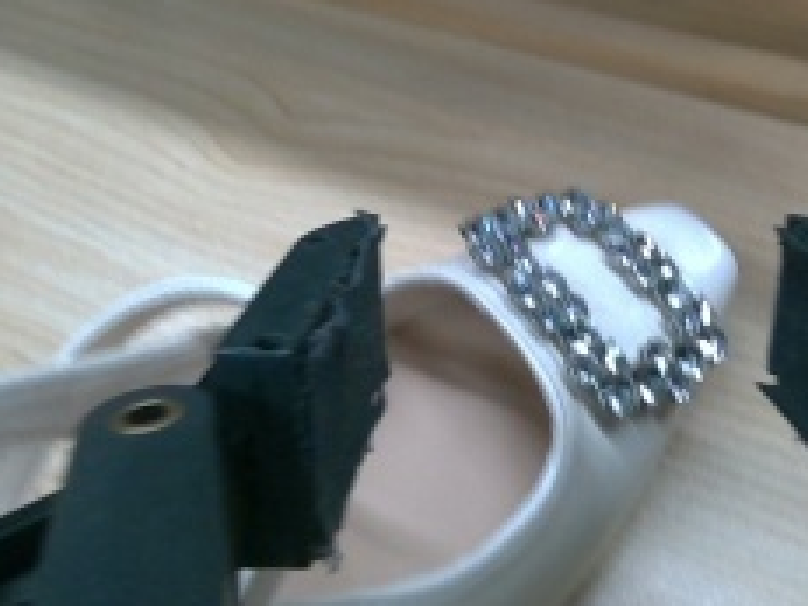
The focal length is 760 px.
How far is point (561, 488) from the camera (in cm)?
13.6
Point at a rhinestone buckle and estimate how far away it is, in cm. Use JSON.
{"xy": [631, 387], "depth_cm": 14.5}
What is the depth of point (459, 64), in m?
0.275
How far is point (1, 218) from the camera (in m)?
0.235
